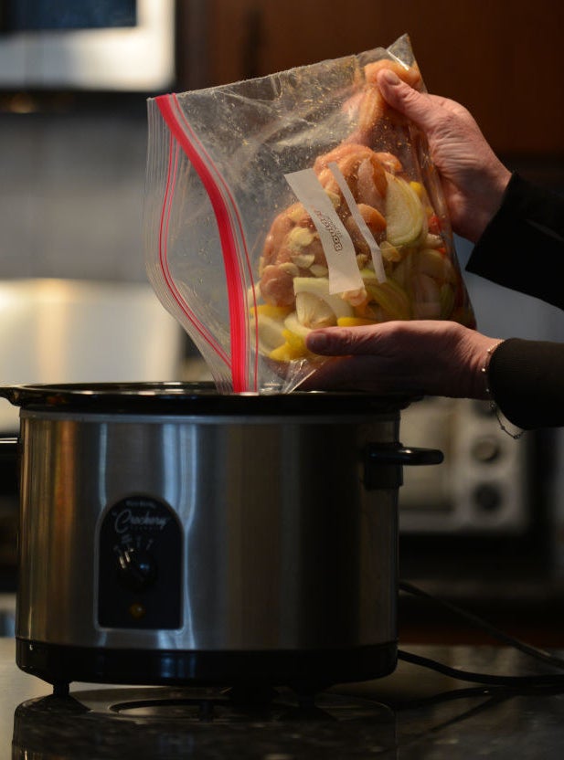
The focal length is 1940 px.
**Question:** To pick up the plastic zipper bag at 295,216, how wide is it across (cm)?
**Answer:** 28cm

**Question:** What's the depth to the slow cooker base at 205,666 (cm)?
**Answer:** 136cm

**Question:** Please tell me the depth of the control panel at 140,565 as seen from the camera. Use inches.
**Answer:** 54in

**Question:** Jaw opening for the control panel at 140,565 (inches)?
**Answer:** 2in

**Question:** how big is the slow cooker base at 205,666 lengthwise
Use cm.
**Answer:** 27cm

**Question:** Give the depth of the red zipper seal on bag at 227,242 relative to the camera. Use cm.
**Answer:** 153cm

